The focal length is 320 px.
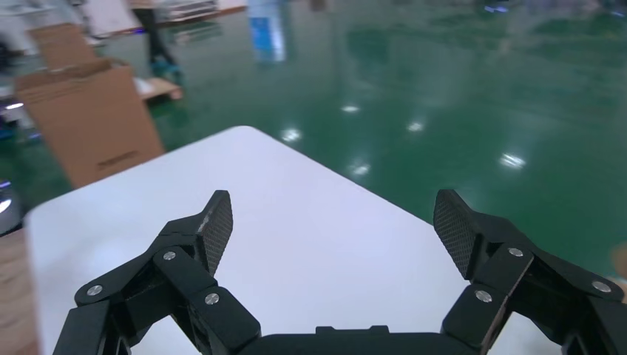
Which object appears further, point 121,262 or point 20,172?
point 20,172

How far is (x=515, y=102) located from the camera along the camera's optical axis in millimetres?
2413

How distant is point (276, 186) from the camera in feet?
2.352

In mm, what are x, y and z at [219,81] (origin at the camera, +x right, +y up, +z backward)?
(-1051, 1093, -3535)

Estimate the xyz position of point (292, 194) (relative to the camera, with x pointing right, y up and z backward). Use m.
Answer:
(-0.049, -0.027, -0.687)

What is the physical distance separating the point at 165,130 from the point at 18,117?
4.887ft

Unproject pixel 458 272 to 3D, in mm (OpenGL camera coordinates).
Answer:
(217, -139, -489)

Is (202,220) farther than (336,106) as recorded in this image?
No

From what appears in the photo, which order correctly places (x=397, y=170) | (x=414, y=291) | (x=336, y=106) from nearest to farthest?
(x=414, y=291), (x=397, y=170), (x=336, y=106)

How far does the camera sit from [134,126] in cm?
149.8

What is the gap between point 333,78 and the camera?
3213mm

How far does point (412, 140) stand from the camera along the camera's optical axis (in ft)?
7.265

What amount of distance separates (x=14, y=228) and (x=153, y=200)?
6.110ft

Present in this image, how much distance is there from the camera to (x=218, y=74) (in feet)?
12.263

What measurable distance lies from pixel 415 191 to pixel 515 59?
2169mm

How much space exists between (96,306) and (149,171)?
85.0cm

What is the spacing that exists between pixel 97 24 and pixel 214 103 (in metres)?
3.397

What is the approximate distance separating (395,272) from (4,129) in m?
3.940

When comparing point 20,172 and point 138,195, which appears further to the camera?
point 20,172

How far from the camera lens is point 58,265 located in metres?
0.609

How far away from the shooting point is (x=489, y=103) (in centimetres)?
245.1

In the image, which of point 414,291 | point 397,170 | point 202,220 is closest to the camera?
point 202,220

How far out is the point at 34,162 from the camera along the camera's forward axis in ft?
8.428
